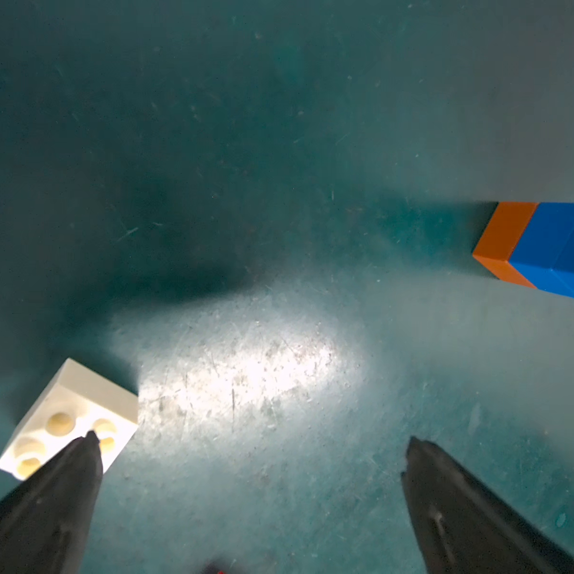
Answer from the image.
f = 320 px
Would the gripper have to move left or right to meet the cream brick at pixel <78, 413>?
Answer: Left
